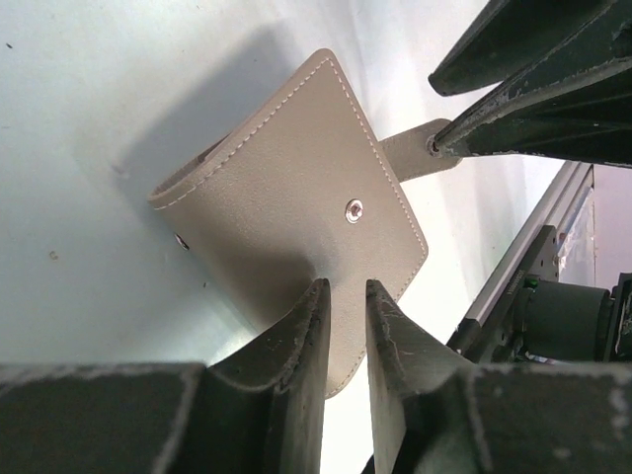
Camera-to-point x=250, y=200 range?
5.0 inches.
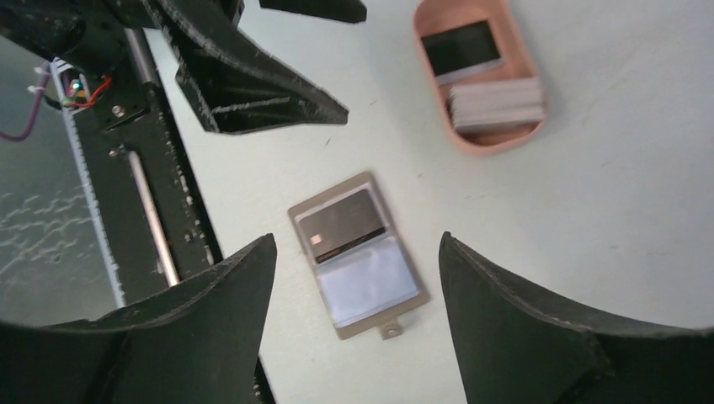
Camera-to-point x=599, y=279 range?
14.6 inches.
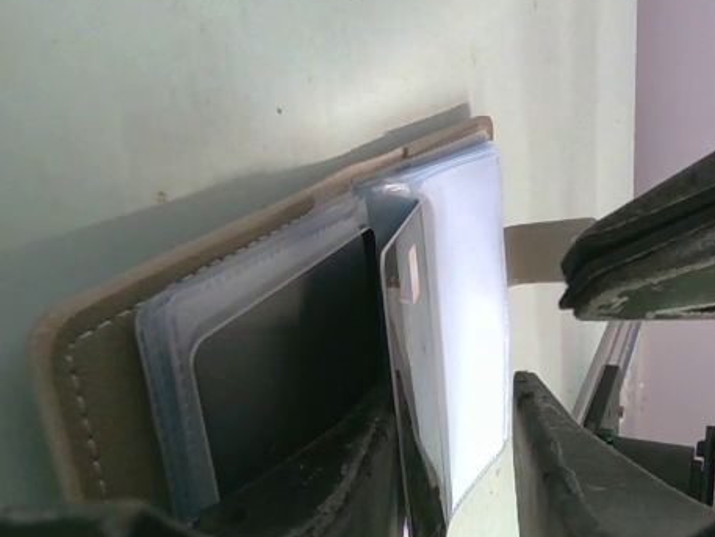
Camera-to-point x=174, y=348 range?
3.5 inches.
